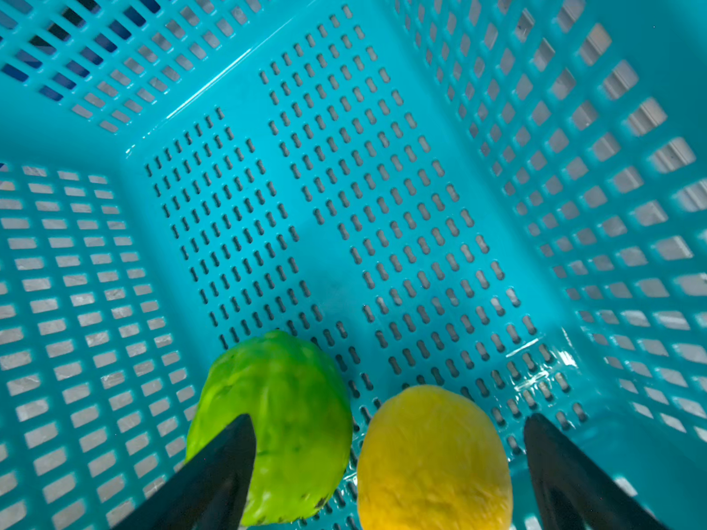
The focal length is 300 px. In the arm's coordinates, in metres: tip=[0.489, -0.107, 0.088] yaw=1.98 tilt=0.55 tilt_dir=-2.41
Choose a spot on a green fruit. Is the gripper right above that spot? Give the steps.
Green fruit: pixel (276, 416)
Going straight down, the gripper lands at: (400, 410)
Offset right in the image ≈ -0.047 m
Offset up in the image ≈ -0.003 m
Image right, in the arm's axes = (cos(yaw), sin(yaw)) = (cos(1.98), sin(1.98)) = (-0.398, 0.917)
Image up, in the arm's axes = (-sin(yaw), cos(yaw)) = (-0.917, -0.398)
Move = offset right * image right + offset up * image up = -0.047 * (-0.398, 0.917) + (-0.003) * (-0.917, -0.398) = (0.021, -0.042) m
Goal = tip + move = (0.489, -0.107) + (0.021, -0.042) = (0.510, -0.149) m
Distance to move = sqrt(0.021^2 + (-0.042)^2) = 0.047 m
Lined up (within 0.02 m)? 0.047 >= 0.02, so no
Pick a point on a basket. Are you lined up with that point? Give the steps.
Basket: pixel (389, 207)
Going straight down, the gripper lands at: (400, 410)
Offset right in the image ≈ -0.016 m
Offset up in the image ≈ 0.083 m
Image right, in the arm's axes = (cos(yaw), sin(yaw)) = (cos(1.98), sin(1.98)) = (-0.398, 0.917)
Image up, in the arm's axes = (-sin(yaw), cos(yaw)) = (-0.917, -0.398)
Move = offset right * image right + offset up * image up = -0.016 * (-0.398, 0.917) + 0.083 * (-0.917, -0.398) = (-0.070, -0.048) m
Goal = tip + move = (0.489, -0.107) + (-0.070, -0.048) = (0.419, -0.155) m
Distance to move = sqrt((-0.070)^2 + (-0.048)^2) = 0.085 m
Lined up (within 0.02 m)? 0.085 >= 0.02, so no
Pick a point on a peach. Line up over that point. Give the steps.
Peach: pixel (434, 458)
Going straight down, the gripper lands at: (400, 410)
Offset right in the image ≈ 0.013 m
Offset up in the image ≈ -0.011 m
Image right, in the arm's axes = (cos(yaw), sin(yaw)) = (cos(1.98), sin(1.98)) = (-0.398, 0.917)
Image up, in the arm's axes = (-sin(yaw), cos(yaw)) = (-0.917, -0.398)
Move = offset right * image right + offset up * image up = 0.013 * (-0.398, 0.917) + (-0.011) * (-0.917, -0.398) = (0.005, 0.016) m
Goal = tip + move = (0.489, -0.107) + (0.005, 0.016) = (0.494, -0.091) m
Distance to move = sqrt(0.005^2 + 0.016^2) = 0.017 m
Lined up already (within 0.02 m)? 0.017 < 0.02, so yes
